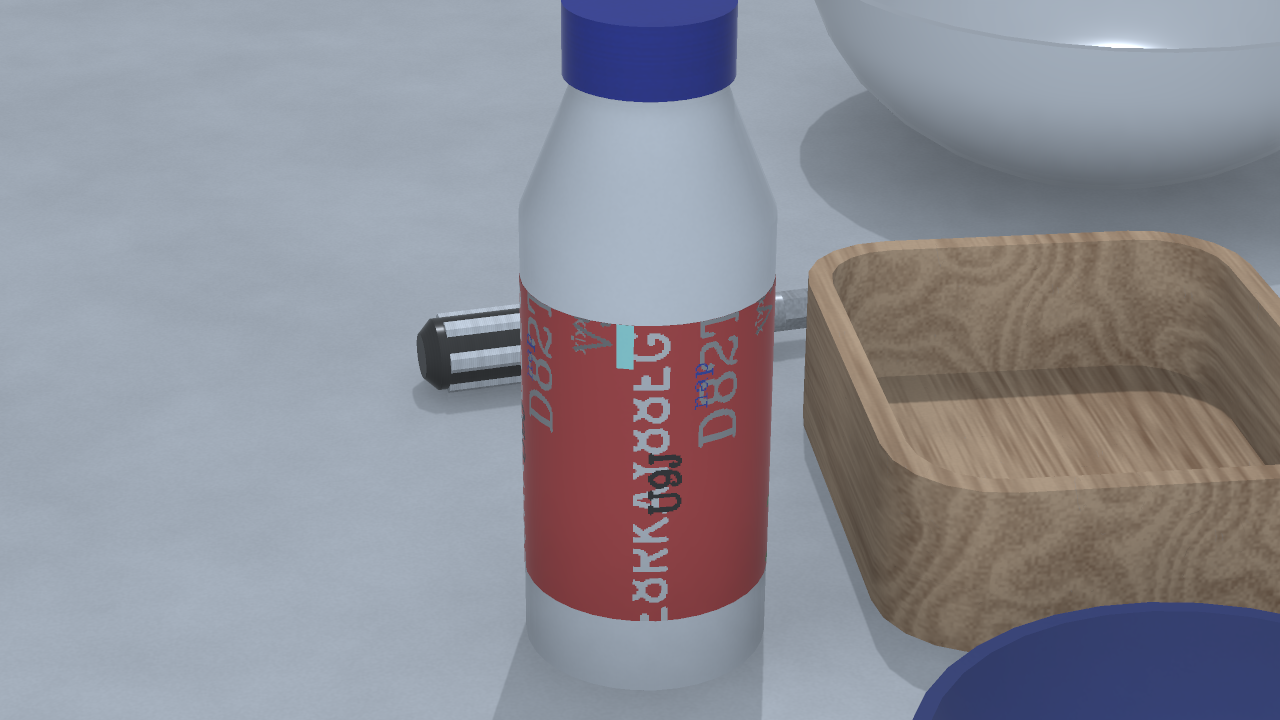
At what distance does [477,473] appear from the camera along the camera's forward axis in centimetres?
50.9

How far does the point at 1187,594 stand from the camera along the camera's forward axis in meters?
0.446

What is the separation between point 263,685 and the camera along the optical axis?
1.431 feet

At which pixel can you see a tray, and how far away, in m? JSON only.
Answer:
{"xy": [1047, 403], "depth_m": 0.533}

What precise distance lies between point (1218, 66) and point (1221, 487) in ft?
0.615

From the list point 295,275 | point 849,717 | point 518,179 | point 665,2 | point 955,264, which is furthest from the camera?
point 518,179

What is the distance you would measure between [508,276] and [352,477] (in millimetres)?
109

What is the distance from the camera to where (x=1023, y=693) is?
410 millimetres

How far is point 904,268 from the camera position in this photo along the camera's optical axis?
53.3 cm

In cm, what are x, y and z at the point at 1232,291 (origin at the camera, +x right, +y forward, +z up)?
(13.0, 52.2, 1.5)

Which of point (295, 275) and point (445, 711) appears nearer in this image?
point (445, 711)

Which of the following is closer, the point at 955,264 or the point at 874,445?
the point at 874,445

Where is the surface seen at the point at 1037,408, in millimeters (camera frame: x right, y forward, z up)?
(89, 531, -11)

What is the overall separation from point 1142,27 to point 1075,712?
366 millimetres

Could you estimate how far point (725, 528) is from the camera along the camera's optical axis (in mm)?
426

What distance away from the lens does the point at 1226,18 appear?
72.0 cm

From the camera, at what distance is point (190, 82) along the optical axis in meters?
0.731

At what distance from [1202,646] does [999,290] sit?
5.40 inches
